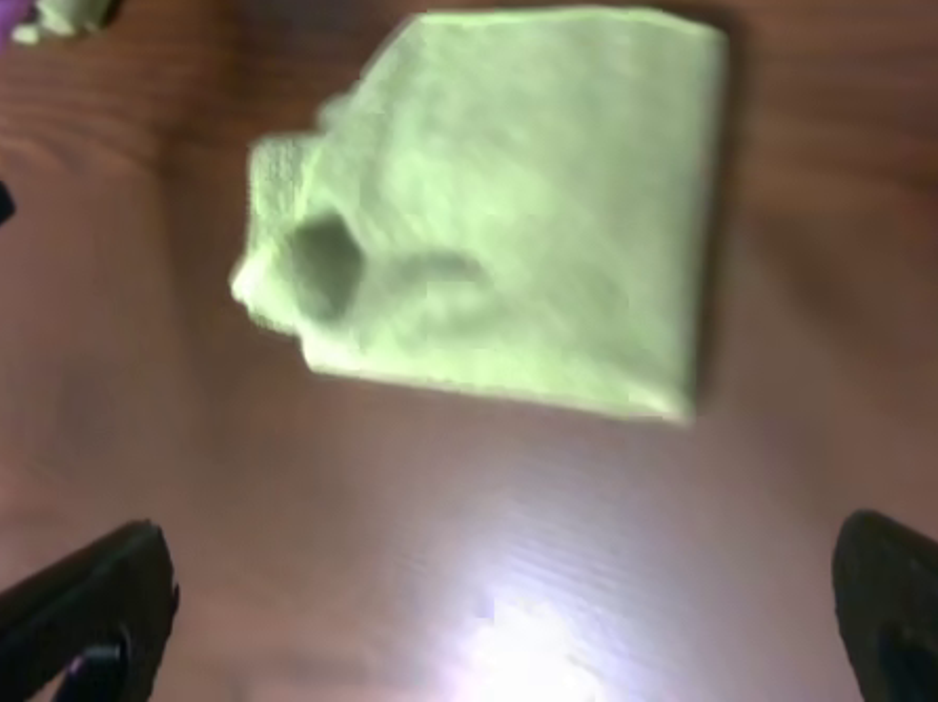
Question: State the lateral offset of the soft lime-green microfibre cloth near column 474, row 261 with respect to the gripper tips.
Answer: 0.2 inches to the left

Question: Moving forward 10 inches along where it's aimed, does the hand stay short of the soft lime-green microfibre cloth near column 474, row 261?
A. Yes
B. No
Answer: B.

